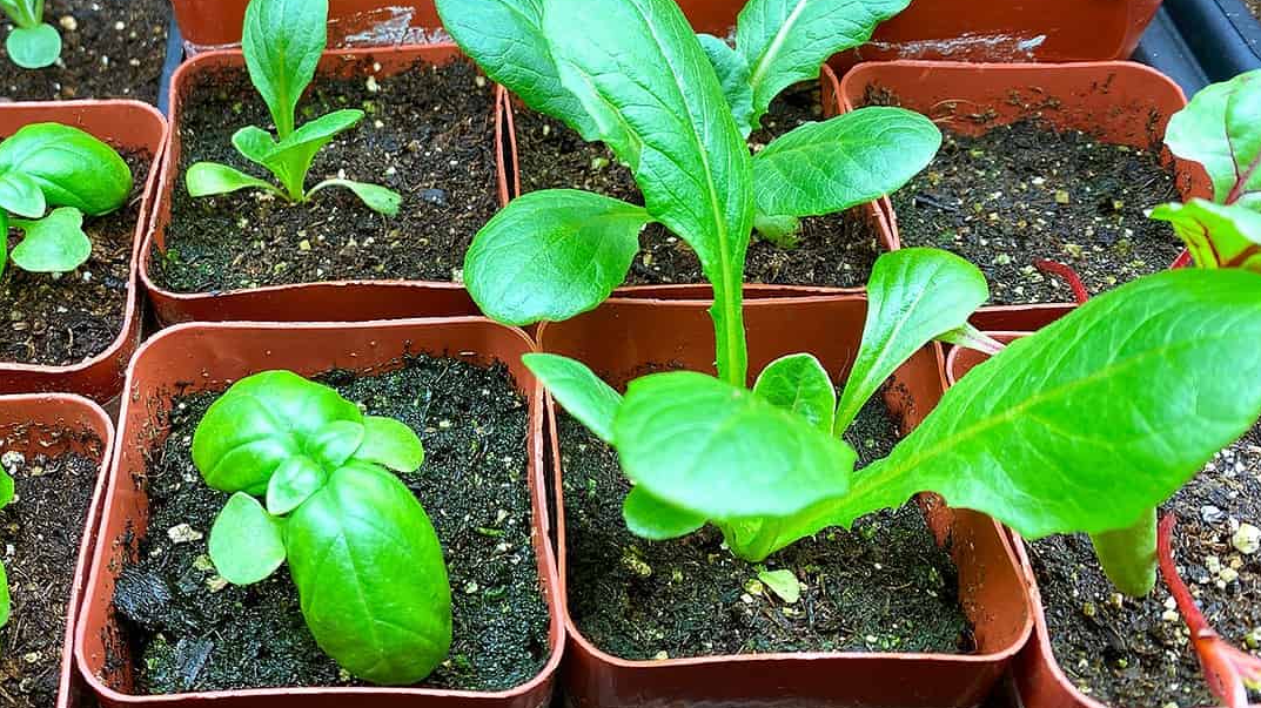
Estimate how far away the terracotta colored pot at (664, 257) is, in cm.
34.5
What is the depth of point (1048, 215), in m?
0.37
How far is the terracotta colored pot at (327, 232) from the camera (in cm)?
33.2
